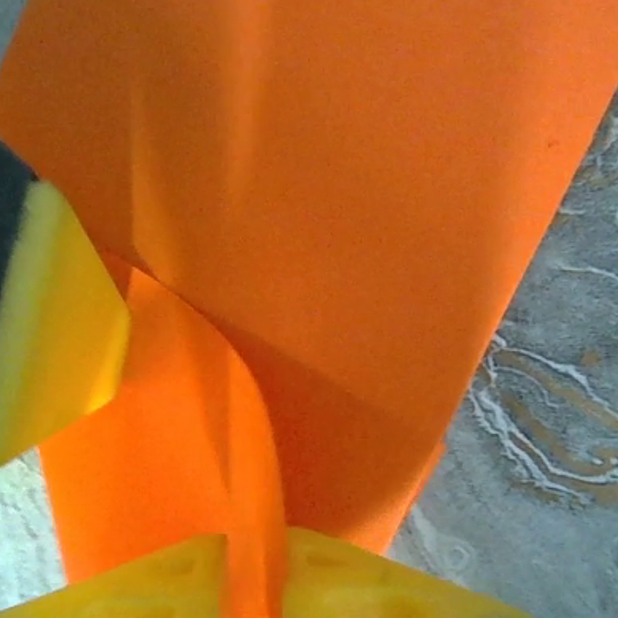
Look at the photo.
Q1. For the hand to aim right at the orange sheet @ (329, 135), up or down according to its camera?
A1. Up

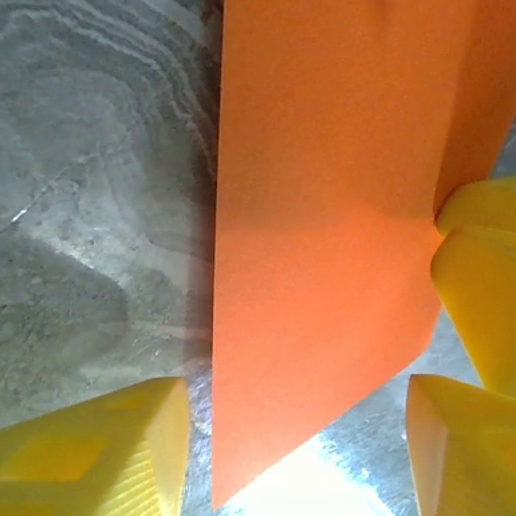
Q2. For the hand to aim right at the orange sheet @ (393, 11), up or down according to its camera?
A2. Up

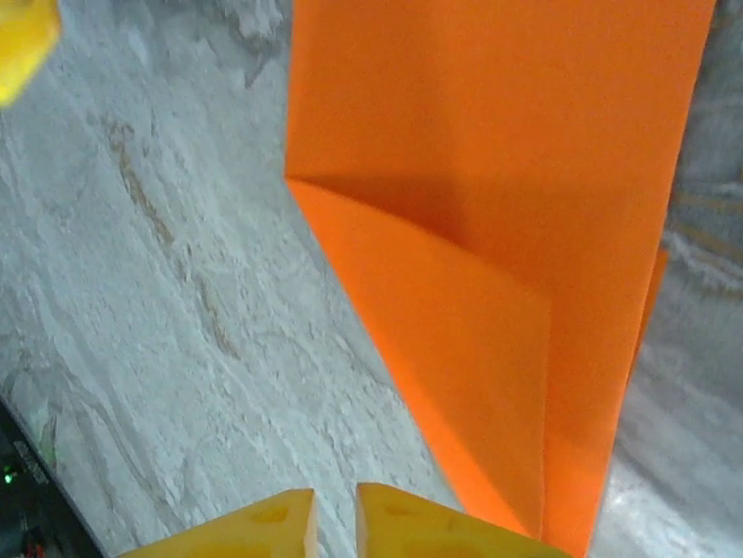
Q3. For the hand to aim right at the orange sheet @ (483, 148), up or down according to its camera?
A3. Up

